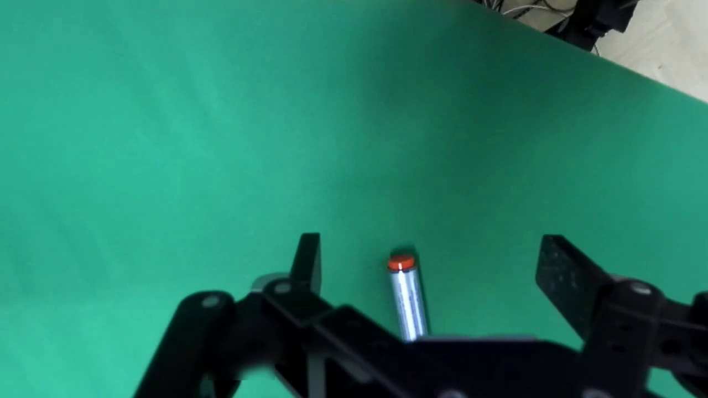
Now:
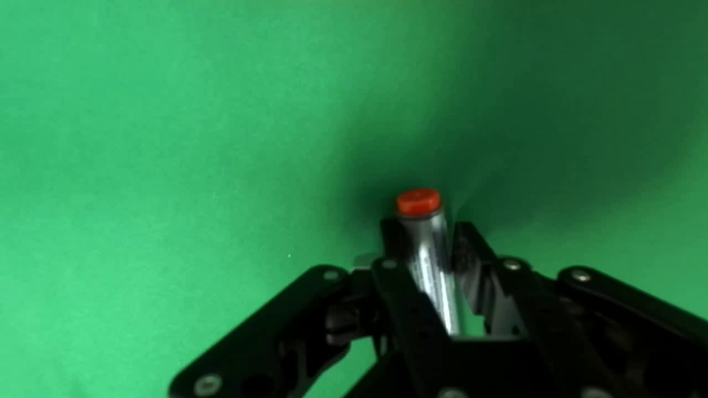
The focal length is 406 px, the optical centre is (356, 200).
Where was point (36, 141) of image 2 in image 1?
[138, 250]
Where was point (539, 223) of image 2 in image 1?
[452, 276]
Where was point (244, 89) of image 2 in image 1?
[264, 210]
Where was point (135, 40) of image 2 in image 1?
[202, 188]
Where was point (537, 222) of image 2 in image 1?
[451, 276]
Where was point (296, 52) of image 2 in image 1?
[294, 187]
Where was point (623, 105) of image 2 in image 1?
[486, 201]
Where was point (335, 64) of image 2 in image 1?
[317, 192]
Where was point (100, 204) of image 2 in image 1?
[174, 287]
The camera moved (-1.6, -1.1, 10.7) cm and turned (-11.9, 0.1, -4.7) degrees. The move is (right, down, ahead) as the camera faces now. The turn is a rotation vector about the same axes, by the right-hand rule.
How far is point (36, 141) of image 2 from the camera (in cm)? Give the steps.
Same point in image 1: (138, 250)
Lens distortion: small
Corrected for the turn = (138, 250) rotated by (11.9, -0.1, 4.7) degrees = (137, 147)
Parallax in x = 137 - 36 = 101 px
Pixels from centre = 137 - 356 = -219 px
Depth = (focal length * move right - pixels from centre * move ahead) / parallax = (406 * (-1.6) - (-219) * 10.7) / 101 = (-649.6 - (-2343.3)) / 101 = 1693.7 / 101 = 16.8 cm
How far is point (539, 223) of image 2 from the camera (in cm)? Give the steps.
Same point in image 1: (452, 276)
Lens distortion: small
Corrected for the turn = (452, 276) rotated by (11.9, -0.1, 4.7) degrees = (446, 198)
Parallax in x = 446 - 539 = -93 px
Pixels from centre = 446 - 356 = 90 px
Depth = (focal length * move right - pixels from centre * move ahead) / parallax = (406 * (-1.6) - 90 * 10.7) / (-93) = (-649.6 - 963) / (-93) = -1612.6 / (-93) = 17.3 cm
